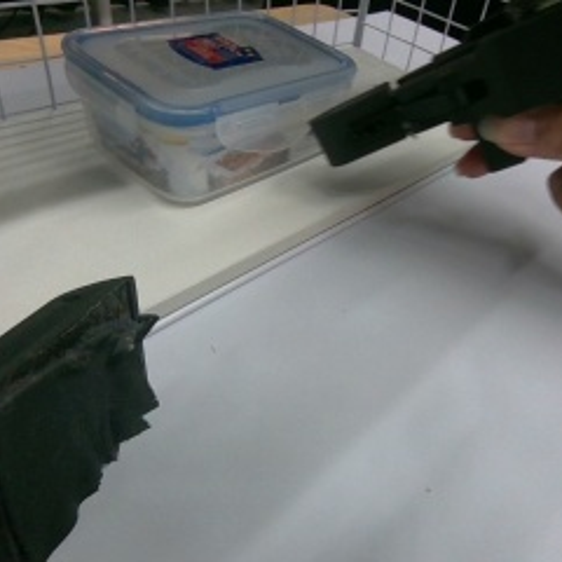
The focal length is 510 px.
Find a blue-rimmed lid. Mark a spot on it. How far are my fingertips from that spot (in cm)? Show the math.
Where the fingertips would meet: at (387, 315), depth ≈ 11.4 cm
Blue-rimmed lid: at (197, 69), depth ≈ 22.9 cm
Forward = object depth - fingertip depth = 22.9 - 11.4 = 11.5 cm
Right of the fingertips ≈ -7.6 cm
Down from the fingertips ≈ -10.3 cm
Distance = √(forward² + right² + down²) = √(11.5² + (-7.6)² + (-10.3)²) = 17.2 cm
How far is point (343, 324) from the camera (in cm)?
22.4
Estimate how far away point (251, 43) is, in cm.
26.0
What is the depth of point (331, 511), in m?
0.164
